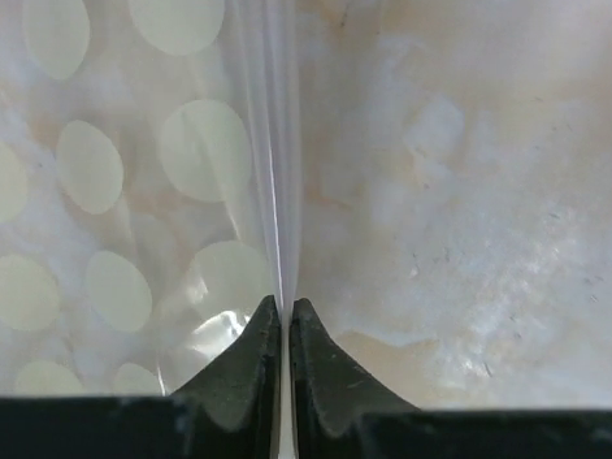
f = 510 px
Tell me how far into the scene the point at [183, 30] sits, measured from the camera.

6 in

At what distance from the camera does the point at [246, 228] appear?

6 in

What's the spatial distance between the point at [130, 95] and the point at [490, 342]?

5 in

Work out how far the point at [373, 128] is from the point at [246, 228].

2 in

What distance separates the point at [503, 191] from the point at [109, 316]?

5 in

What's the distance to the point at [109, 316] from the camera position?

7 in

